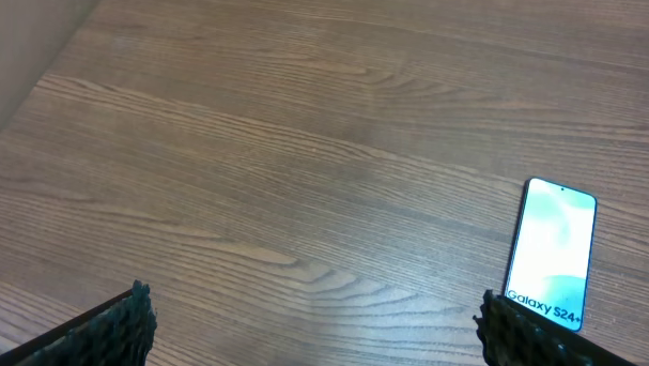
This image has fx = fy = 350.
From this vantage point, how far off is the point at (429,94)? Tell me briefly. Close to 0.473m.
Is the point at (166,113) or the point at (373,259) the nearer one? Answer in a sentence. Pretty sure it's the point at (373,259).
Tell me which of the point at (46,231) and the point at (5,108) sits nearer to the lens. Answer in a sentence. It's the point at (46,231).
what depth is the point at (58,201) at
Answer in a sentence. Its depth is about 0.428m.
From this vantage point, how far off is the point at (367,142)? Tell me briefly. 0.446m or so.
